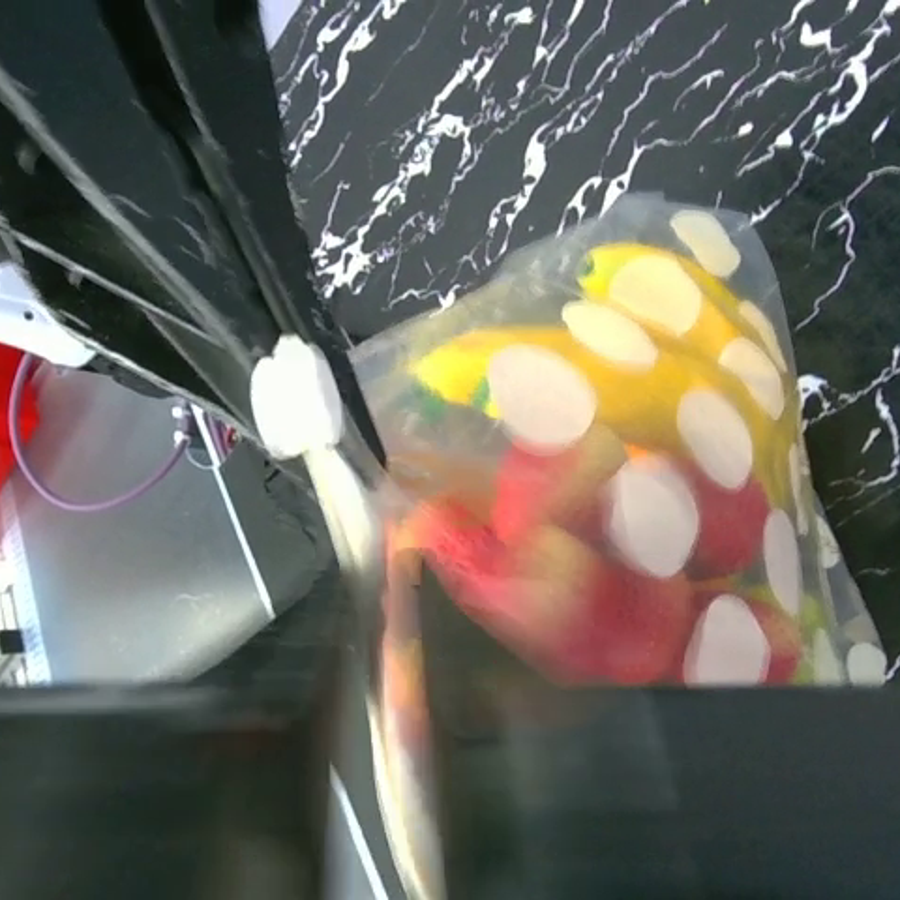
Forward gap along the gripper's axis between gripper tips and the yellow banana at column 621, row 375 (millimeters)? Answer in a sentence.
Along where the gripper points, the separation between its tips and the yellow banana at column 621, row 375 is 69 millimeters.
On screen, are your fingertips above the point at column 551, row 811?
Yep.
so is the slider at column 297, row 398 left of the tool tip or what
yep
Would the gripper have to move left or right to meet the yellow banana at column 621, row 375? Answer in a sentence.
To reach the yellow banana at column 621, row 375, the hand has to go right.
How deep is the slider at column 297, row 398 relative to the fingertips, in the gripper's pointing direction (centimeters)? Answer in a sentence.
Looking down the gripper's axis, the fingertips are behind the slider at column 297, row 398 by 0.6 centimeters.
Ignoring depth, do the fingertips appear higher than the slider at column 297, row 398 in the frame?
Nope.
